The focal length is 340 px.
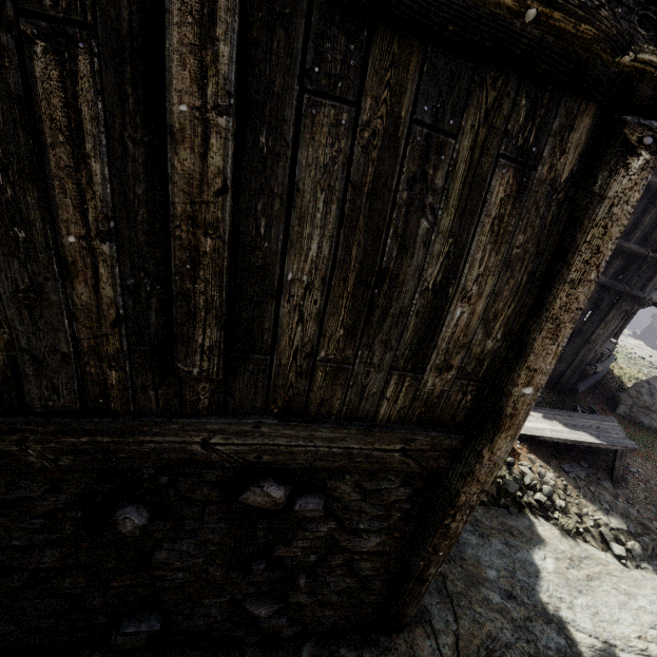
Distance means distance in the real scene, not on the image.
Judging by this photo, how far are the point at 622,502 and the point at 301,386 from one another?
7642 millimetres

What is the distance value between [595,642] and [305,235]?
6.17m

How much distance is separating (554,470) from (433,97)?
24.4 ft

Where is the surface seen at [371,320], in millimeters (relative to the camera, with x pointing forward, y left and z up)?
(1852, -240, 45)

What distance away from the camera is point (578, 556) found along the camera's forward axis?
5.24m

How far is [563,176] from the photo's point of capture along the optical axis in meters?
1.70

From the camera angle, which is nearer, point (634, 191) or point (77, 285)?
point (77, 285)

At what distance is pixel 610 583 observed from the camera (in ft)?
16.3

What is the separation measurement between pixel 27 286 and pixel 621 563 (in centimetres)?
831

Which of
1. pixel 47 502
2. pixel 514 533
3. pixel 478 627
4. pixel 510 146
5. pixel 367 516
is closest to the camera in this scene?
pixel 510 146

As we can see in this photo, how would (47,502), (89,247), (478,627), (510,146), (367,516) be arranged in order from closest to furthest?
(89,247) → (510,146) → (47,502) → (367,516) → (478,627)

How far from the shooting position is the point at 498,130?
5.07 feet

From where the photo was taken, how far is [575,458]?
6924 millimetres

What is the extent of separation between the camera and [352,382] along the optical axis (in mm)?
2072

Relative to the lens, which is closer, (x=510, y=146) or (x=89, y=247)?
(x=89, y=247)

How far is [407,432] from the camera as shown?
2.33 metres

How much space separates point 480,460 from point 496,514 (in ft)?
13.2

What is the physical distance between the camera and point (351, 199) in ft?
5.08

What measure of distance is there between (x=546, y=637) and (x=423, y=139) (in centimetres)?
571

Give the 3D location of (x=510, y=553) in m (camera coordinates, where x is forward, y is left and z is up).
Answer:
(4.95, -2.71, -3.33)

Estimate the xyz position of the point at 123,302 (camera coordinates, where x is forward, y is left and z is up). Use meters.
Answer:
(1.60, 0.97, 0.12)

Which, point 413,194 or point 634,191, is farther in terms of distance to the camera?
point 634,191

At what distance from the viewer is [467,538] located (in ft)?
16.4
